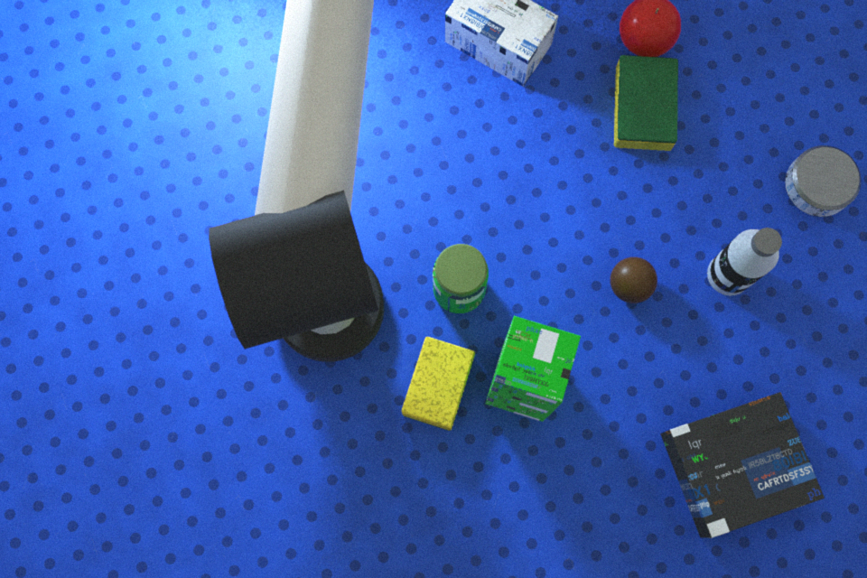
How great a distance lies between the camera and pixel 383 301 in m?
1.22

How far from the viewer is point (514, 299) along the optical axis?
1.25m

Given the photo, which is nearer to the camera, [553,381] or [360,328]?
[553,381]

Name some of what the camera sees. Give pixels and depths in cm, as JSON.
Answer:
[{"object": "can", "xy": [823, 181], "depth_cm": 124.3}, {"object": "bottle", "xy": [744, 261], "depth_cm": 113.5}]

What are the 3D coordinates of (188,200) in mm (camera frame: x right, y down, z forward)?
(-311, -113, 1277)

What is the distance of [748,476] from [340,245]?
2.031 ft

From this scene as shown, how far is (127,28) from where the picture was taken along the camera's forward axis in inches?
52.43

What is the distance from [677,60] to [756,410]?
0.45 m

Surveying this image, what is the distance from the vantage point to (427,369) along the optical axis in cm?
118.6

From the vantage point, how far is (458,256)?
115.3cm

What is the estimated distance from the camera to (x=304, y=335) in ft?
3.94

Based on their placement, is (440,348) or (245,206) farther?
(245,206)

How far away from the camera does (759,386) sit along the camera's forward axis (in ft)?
4.00

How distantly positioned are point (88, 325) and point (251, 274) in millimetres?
554

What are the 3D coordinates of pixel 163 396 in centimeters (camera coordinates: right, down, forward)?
(-32.8, 13.1, 122.0)

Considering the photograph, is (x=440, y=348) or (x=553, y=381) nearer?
(x=553, y=381)

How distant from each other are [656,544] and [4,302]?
84.5cm

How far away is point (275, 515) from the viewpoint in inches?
46.75
